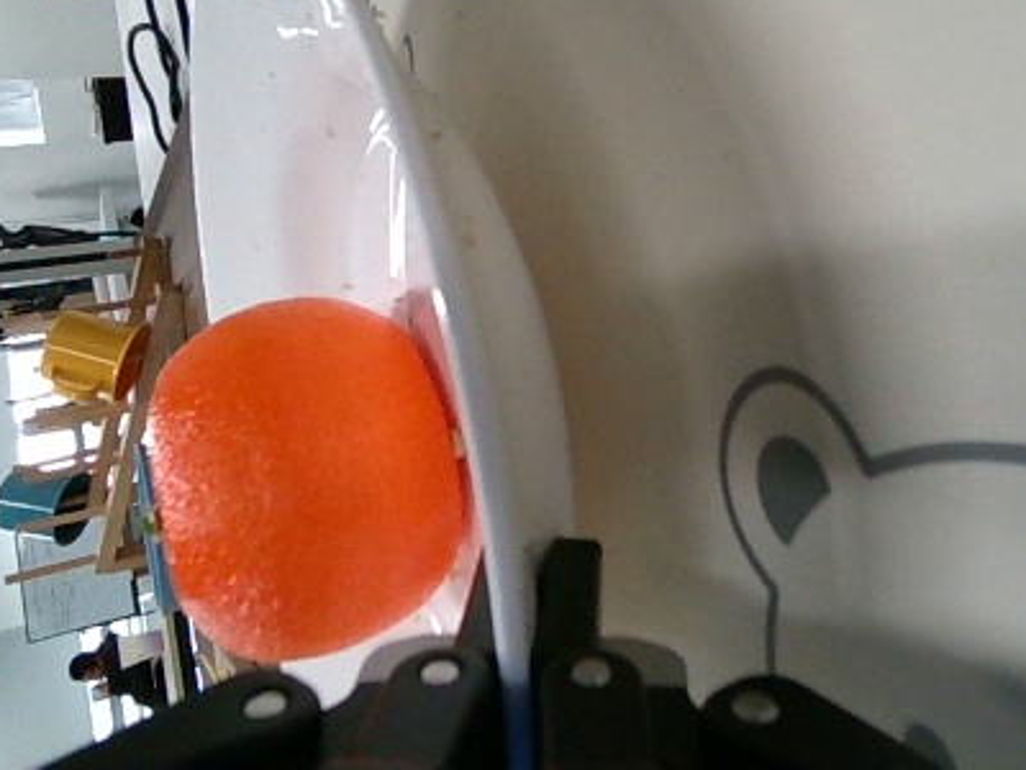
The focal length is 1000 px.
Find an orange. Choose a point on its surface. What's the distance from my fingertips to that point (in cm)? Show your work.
Where the fingertips would meet: pixel (546, 602), depth ≈ 16.4 cm
Orange: pixel (306, 465), depth ≈ 17.9 cm
Ahead = object depth − fingertip depth = 17.9 − 16.4 = 1.5 cm
Right of the fingertips ≈ -4.5 cm
Down from the fingertips ≈ -1.9 cm
Straight-line distance = √(ahead² + right² + down²) = √(1.5² + (-4.5)² + (-1.9)²) = 5.1 cm
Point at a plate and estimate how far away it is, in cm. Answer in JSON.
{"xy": [339, 191], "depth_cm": 24.0}
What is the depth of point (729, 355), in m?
0.151
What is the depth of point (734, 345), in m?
0.150
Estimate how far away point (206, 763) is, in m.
0.100
